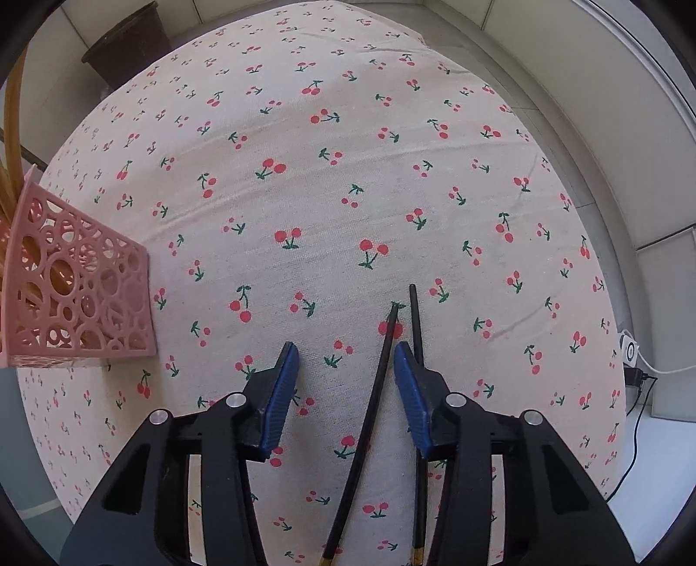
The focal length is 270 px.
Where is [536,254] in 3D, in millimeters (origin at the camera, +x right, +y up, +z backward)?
(114, 18, -132)

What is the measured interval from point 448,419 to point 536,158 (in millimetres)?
189

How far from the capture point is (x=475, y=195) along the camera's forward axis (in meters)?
0.14

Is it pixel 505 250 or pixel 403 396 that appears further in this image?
pixel 505 250

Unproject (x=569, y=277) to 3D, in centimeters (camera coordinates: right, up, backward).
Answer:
(14.3, 0.4, -12.9)

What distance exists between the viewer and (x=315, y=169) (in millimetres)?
139

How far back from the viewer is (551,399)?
0.382 feet

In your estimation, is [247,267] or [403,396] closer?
[403,396]

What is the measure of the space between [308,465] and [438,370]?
82 millimetres

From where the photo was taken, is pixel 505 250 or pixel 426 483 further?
pixel 505 250

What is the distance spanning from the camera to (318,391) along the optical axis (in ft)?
0.39

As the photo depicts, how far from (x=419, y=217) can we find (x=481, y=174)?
0.06 m

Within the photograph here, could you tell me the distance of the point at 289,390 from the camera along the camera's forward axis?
98 mm

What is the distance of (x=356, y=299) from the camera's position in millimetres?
128

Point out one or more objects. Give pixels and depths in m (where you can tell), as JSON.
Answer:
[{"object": "pink perforated holder", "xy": [74, 296]}, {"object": "cherry-print tablecloth", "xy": [305, 183], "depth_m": 0.138}]

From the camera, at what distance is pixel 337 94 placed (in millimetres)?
145

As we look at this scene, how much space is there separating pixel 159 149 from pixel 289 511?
248mm

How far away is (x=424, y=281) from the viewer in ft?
0.42
